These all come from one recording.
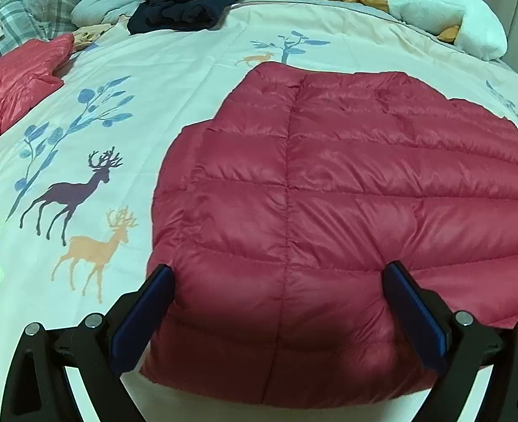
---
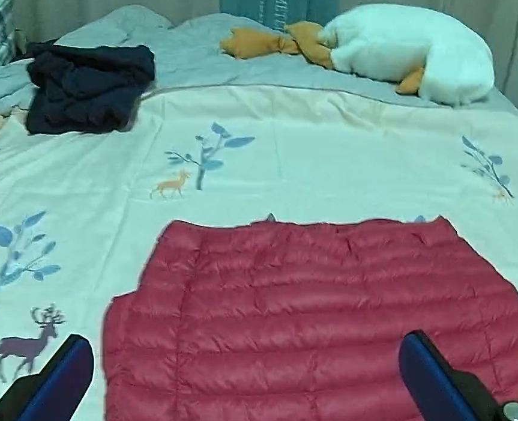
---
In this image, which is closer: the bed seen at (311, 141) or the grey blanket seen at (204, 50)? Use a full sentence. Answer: Of the bed seen at (311, 141) and the grey blanket seen at (204, 50), the camera is closer to the bed.
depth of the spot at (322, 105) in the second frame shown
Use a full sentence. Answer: The spot at (322, 105) in the second frame shown lies at roughly 30.5 inches from the camera.
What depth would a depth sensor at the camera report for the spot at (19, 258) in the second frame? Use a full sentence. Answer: From where the picture was taken, the spot at (19, 258) in the second frame is about 17.4 inches away.
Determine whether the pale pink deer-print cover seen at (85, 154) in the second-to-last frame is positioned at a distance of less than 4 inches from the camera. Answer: No.
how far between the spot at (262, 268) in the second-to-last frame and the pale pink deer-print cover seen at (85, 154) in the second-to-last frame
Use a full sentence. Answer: The vector from the spot at (262, 268) in the second-to-last frame to the pale pink deer-print cover seen at (85, 154) in the second-to-last frame has a length of 9.4 inches.
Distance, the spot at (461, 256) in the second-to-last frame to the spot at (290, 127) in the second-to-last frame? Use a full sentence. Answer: distance from the spot at (461, 256) in the second-to-last frame to the spot at (290, 127) in the second-to-last frame is roughly 4.5 inches
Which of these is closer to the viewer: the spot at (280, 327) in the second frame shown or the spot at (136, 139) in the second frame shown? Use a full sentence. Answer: Of the spot at (280, 327) in the second frame shown and the spot at (136, 139) in the second frame shown, the one in front from the camera's view is the spot at (280, 327) in the second frame shown.
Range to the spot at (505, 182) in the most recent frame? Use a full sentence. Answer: The camera sees the spot at (505, 182) in the most recent frame at a depth of 25.8 inches.
